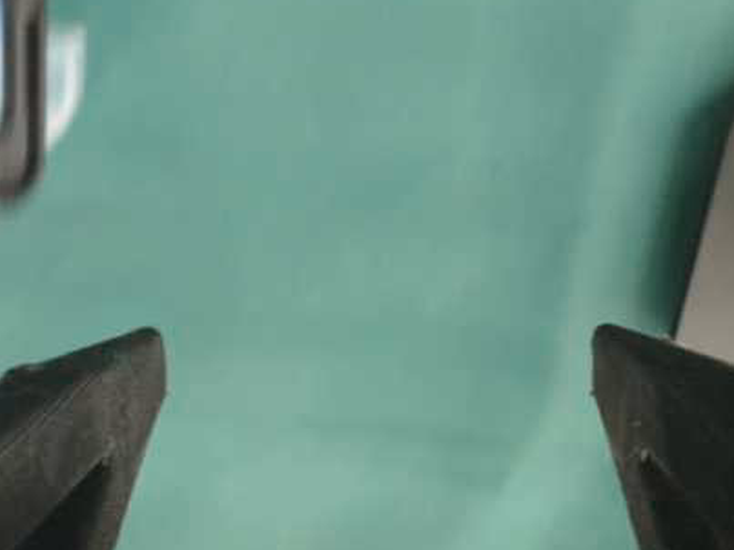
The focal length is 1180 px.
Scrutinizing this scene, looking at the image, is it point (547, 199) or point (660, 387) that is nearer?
point (660, 387)

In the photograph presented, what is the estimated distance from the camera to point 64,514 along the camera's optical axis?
130 mm

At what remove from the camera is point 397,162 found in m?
0.382

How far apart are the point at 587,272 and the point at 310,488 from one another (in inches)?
5.02

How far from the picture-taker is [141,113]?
37.6cm

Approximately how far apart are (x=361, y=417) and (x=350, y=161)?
94mm

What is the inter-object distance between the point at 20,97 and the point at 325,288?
0.498ft

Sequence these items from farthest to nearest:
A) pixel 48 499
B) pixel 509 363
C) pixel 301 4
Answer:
pixel 509 363, pixel 301 4, pixel 48 499

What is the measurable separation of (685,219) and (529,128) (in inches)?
2.40

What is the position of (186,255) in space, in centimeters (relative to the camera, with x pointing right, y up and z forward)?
(-6.0, 0.6, 39.4)

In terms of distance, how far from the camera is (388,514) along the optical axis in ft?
1.419

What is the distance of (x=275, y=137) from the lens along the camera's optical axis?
0.379 meters

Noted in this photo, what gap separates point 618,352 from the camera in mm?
140

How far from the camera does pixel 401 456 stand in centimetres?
42.3

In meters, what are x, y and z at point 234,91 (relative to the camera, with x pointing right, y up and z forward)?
(-0.042, 0.057, 0.373)

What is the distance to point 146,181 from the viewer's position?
1.260ft

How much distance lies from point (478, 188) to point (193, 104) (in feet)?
0.310

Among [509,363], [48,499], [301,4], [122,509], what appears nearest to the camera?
[48,499]

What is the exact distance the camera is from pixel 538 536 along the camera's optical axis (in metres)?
0.435

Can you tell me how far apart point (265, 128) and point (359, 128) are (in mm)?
30

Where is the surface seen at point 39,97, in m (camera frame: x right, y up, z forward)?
(-0.074, 0.040, 0.270)

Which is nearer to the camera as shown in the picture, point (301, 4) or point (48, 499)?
point (48, 499)

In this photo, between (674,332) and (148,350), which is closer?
(148,350)
